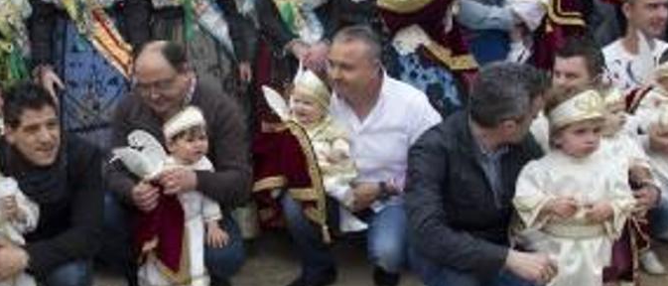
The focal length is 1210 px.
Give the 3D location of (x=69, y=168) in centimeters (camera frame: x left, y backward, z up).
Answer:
(94, -427, -9)

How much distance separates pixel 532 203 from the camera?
402 centimetres

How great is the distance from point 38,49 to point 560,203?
2.52m

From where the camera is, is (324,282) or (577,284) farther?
(324,282)

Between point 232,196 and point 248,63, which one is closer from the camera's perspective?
point 232,196

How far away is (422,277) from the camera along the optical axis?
14.1 feet

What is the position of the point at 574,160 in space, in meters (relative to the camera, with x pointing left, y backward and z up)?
(-0.80, -4.16, -0.06)

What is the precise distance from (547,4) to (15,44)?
2392mm

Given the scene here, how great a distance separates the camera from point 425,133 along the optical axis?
4.22 meters

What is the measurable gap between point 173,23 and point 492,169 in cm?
189

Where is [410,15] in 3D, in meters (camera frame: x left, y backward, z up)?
(-0.32, -5.22, 0.54)

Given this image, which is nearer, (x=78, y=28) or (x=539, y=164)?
(x=539, y=164)

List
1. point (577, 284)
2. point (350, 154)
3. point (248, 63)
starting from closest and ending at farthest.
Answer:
point (577, 284) < point (350, 154) < point (248, 63)

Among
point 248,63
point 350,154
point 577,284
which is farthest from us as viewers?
point 248,63

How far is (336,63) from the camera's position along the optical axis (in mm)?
4651

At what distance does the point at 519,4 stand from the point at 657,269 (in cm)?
128

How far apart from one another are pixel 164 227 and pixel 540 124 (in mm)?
1399

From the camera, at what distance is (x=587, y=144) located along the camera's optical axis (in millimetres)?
4103

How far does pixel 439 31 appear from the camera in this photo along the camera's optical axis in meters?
5.30

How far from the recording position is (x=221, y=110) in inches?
183

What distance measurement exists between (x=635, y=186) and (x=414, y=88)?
937 millimetres

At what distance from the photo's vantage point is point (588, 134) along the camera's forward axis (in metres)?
4.10

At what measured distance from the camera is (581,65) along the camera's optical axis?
15.8 ft
